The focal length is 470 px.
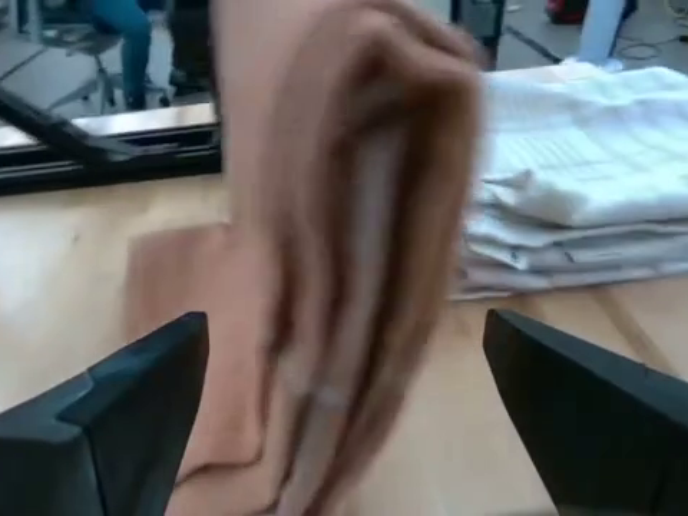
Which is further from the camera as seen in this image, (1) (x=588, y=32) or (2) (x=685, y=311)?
(1) (x=588, y=32)

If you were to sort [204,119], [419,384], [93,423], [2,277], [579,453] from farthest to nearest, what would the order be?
1. [204,119]
2. [2,277]
3. [419,384]
4. [579,453]
5. [93,423]

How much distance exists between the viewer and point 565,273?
0.284 metres

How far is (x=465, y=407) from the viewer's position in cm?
23.0

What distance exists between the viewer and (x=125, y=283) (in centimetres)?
30.5

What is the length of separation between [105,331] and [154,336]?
21.9cm

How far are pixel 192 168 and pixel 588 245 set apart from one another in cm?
31.9

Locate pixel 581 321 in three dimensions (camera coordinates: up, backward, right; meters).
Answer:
(-0.035, -0.270, 0.131)

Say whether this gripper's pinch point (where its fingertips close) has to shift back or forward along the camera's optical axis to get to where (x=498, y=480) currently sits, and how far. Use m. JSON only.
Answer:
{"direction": "forward", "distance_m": 0.094}

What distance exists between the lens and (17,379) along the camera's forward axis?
24.6 cm

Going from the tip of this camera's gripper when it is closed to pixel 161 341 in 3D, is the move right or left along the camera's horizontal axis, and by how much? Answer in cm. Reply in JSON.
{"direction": "left", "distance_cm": 3.5}

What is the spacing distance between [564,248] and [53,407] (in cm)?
26.6

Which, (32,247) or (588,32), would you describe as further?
(588,32)

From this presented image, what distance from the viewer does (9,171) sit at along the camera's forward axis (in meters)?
0.406

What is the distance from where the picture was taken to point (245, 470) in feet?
0.643

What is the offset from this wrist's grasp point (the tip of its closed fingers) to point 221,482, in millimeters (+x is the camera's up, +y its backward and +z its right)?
(-78, -85, -53)

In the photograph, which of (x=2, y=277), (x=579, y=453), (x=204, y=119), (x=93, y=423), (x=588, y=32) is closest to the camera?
(x=93, y=423)

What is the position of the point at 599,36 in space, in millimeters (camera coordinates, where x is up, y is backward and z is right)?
(1140, -2500, 1308)

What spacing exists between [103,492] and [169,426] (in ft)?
0.084

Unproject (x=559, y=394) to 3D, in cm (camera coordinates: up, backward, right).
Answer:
(-2.4, -8.6, 3.8)

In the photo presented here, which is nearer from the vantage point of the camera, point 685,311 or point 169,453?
point 169,453

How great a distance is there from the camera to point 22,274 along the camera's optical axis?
31.7 cm

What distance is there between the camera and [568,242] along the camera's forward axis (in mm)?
269

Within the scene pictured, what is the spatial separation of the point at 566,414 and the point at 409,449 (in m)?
0.143

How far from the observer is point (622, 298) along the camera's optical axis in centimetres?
28.2

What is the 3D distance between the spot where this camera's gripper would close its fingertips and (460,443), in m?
0.135

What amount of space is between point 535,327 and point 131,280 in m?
0.272
